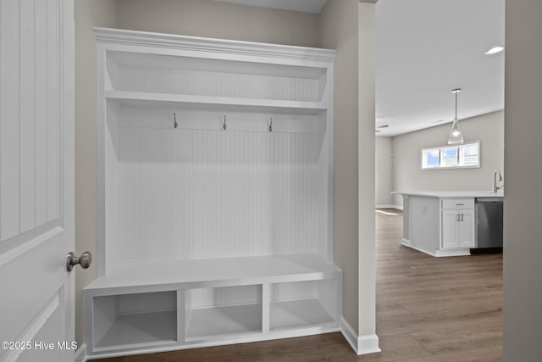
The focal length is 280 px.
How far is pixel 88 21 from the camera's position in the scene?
5.90ft

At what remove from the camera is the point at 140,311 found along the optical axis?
2.29m

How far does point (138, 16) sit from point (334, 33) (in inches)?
63.5

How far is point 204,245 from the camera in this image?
7.91 feet

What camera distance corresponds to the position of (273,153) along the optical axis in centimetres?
251

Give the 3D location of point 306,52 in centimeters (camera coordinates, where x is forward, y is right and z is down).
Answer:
(220, 28, -101)

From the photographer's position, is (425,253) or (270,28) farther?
(425,253)

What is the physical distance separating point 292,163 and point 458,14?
1.96 m

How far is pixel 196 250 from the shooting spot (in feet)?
7.85

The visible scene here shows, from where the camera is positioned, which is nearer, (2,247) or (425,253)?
(2,247)

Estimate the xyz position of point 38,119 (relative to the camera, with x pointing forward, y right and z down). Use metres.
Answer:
(0.73, -0.60, -0.16)

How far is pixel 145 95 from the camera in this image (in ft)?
6.64

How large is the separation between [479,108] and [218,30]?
6.16 metres

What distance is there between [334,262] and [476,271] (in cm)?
245

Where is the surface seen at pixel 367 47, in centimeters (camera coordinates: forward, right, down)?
(187, 65, -90)

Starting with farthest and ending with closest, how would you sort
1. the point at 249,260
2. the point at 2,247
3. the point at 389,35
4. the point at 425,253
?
the point at 425,253 → the point at 389,35 → the point at 249,260 → the point at 2,247

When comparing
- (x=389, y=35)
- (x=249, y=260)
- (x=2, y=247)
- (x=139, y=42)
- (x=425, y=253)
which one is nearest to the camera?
(x=2, y=247)

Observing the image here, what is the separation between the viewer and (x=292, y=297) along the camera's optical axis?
2.54 meters

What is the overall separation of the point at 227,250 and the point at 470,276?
2.95 meters

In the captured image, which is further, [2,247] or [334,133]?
[334,133]

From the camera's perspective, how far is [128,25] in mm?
2285

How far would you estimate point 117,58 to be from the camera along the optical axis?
82.9 inches

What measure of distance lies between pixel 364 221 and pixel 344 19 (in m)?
1.49
